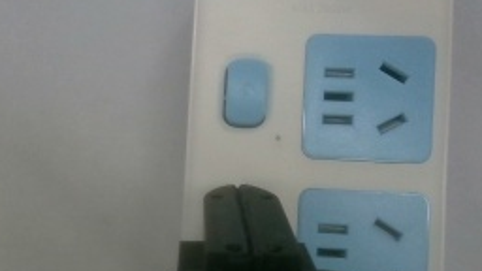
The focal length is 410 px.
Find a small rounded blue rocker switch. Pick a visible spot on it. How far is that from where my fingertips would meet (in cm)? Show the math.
Where the fingertips would meet: at (233, 213), depth ~ 11.2 cm
Small rounded blue rocker switch: at (247, 91), depth ~ 11.1 cm
Forward = object depth - fingertip depth = 11.1 - 11.2 = -0.1 cm
Right of the fingertips ~ 0.4 cm
Down from the fingertips ~ -3.3 cm
Distance = sqrt(forward**2 + right**2 + down**2) = sqrt((-0.1)**2 + 0.4**2 + (-3.3)**2) = 3.3 cm
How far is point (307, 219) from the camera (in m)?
0.110
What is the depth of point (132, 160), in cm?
14.6
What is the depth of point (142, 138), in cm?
14.5
